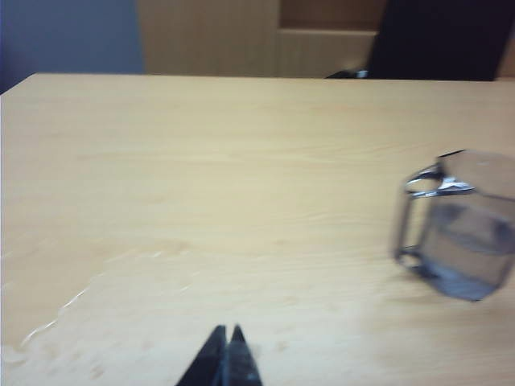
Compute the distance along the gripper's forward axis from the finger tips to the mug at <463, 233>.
0.154 m.

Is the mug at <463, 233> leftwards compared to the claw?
Nope.

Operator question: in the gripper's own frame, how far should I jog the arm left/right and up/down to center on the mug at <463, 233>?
Right 0.151 m, down 0.074 m.

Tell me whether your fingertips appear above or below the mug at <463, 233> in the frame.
Below.

